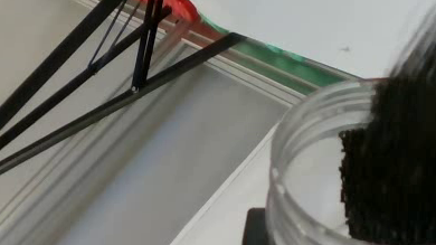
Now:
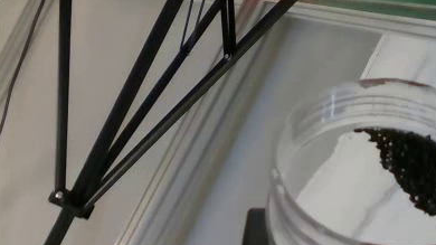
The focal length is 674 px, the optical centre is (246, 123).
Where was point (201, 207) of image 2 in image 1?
[64, 232]
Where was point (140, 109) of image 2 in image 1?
[29, 115]
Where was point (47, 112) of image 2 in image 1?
out of view
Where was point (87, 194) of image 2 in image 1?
out of view
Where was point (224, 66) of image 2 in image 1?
[127, 97]
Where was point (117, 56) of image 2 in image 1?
[20, 52]
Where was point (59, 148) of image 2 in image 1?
out of view
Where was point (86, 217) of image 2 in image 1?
out of view
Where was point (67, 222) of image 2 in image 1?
out of view
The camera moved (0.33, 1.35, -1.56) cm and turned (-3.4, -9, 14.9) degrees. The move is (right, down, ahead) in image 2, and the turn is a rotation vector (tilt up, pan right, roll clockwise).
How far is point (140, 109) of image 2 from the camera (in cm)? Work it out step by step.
Match in image 1: (29, 115)
Lens distortion: small
Without the rotation = (29, 115) rotated by (3.4, 9, -14.9) degrees = (140, 117)
Disparity in y = 117 - 109 = 8 px, too small to triangulate
Depth by eye ~ 102.8 cm
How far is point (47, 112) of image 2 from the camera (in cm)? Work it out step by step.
Match in image 1: out of view, so can't triangulate
Depth by eye ~ 211.1 cm
